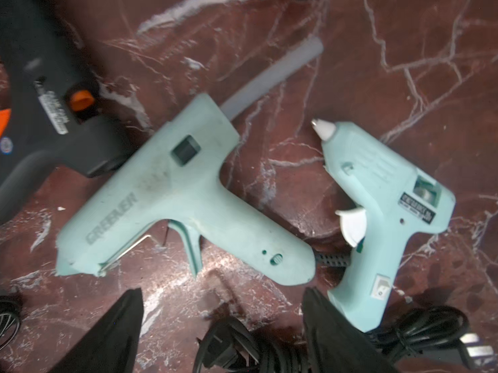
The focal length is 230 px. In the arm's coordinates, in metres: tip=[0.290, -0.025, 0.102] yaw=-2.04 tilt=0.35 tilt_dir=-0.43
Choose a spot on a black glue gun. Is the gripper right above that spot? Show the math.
Black glue gun: pixel (44, 121)
Going straight down, the gripper lands at: (223, 239)
Gap right in the image ≈ -0.115 m
Gap up in the image ≈ 0.074 m
Image right, in the arm's axes = (cos(yaw), sin(yaw)) = (cos(-2.04), sin(-2.04)) = (-0.452, -0.892)
Image up, in the arm's axes = (-sin(yaw), cos(yaw)) = (0.892, -0.452)
Move = gap right × image right + gap up × image up = -0.115 × (-0.452, -0.892) + 0.074 × (0.892, -0.452) = (0.118, 0.069) m
Target = tip + move = (0.290, -0.025) + (0.118, 0.069) = (0.408, 0.044) m
Length of the move = √(0.118² + 0.069²) = 0.137 m
Lined up (within 0.02 m)? 0.137 ≥ 0.02, so no
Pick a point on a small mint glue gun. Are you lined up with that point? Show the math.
Small mint glue gun: pixel (392, 201)
Going straight down, the gripper lands at: (223, 239)
Gap right in the image ≈ 0.114 m
Gap up in the image ≈ 0.027 m
Image right, in the arm's axes = (cos(yaw), sin(yaw)) = (cos(-2.04), sin(-2.04)) = (-0.452, -0.892)
Image up, in the arm's axes = (-sin(yaw), cos(yaw)) = (0.892, -0.452)
Move = gap right × image right + gap up × image up = 0.114 × (-0.452, -0.892) + 0.027 × (0.892, -0.452) = (-0.027, -0.114) m
Target = tip + move = (0.290, -0.025) + (-0.027, -0.114) = (0.263, -0.139) m
Length of the move = √((-0.027)² + (-0.114)²) = 0.117 m
Lined up (within 0.02 m)? 0.117 ≥ 0.02, so no
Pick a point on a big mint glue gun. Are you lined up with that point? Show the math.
Big mint glue gun: pixel (183, 197)
Going straight down, the gripper lands at: (223, 239)
Gap right in the image ≈ -0.026 m
Gap up in the image ≈ 0.028 m
Image right, in the arm's axes = (cos(yaw), sin(yaw)) = (cos(-2.04), sin(-2.04)) = (-0.452, -0.892)
Image up, in the arm's axes = (-sin(yaw), cos(yaw)) = (0.892, -0.452)
Move = gap right × image right + gap up × image up = -0.026 × (-0.452, -0.892) + 0.028 × (0.892, -0.452) = (0.037, 0.011) m
Target = tip + move = (0.290, -0.025) + (0.037, 0.011) = (0.327, -0.014) m
Length of the move = √(0.037² + 0.011²) = 0.039 m
Lined up (within 0.02 m)? 0.039 ≥ 0.02, so no
